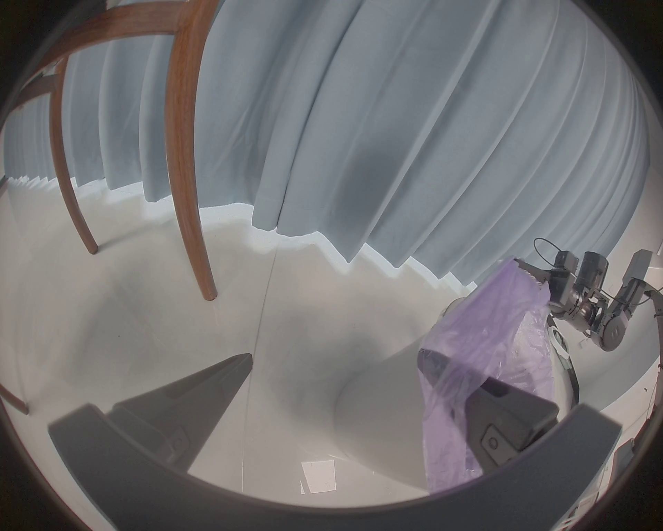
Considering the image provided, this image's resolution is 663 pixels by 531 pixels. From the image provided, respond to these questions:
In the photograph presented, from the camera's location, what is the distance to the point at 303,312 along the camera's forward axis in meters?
0.364

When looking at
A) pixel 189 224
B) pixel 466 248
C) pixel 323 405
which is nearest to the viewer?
pixel 189 224

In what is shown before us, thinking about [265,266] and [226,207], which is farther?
[226,207]

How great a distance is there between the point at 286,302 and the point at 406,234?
14.95 inches

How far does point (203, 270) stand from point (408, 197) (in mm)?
500

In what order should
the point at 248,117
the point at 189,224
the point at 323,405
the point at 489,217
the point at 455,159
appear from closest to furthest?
the point at 189,224, the point at 323,405, the point at 248,117, the point at 455,159, the point at 489,217

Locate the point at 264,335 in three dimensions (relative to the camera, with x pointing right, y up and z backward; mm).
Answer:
(-123, -124, -300)

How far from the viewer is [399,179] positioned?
33.3cm

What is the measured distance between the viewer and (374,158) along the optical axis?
1.132ft

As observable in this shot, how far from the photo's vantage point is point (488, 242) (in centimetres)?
54.3

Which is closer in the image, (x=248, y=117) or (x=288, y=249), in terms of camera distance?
(x=248, y=117)

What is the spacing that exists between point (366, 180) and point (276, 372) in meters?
0.422

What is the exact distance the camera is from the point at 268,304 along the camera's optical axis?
13.56 inches

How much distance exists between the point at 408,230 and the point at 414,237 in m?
0.028

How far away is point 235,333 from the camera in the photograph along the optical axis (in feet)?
0.920

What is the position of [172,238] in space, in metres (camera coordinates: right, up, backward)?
(-0.385, 0.069, -0.337)

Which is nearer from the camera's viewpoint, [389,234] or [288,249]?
[288,249]

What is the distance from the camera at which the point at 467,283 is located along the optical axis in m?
0.648

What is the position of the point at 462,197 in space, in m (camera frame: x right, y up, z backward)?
(0.412, 0.218, -0.467)

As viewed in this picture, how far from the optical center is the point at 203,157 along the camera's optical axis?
0.985ft

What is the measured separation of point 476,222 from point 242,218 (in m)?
0.715

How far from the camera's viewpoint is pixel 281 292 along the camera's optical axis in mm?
374

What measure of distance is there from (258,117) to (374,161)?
0.913 ft
